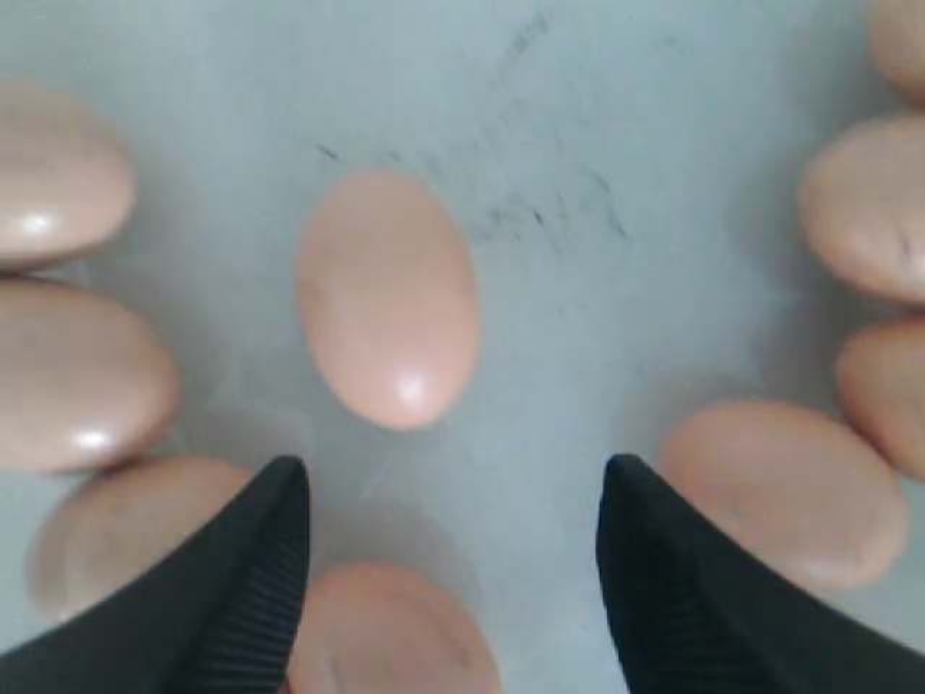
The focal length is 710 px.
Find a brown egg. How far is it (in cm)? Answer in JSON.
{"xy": [88, 376], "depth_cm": 15.7}
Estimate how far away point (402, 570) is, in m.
0.187
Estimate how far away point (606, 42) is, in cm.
20.1
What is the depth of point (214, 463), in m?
0.178
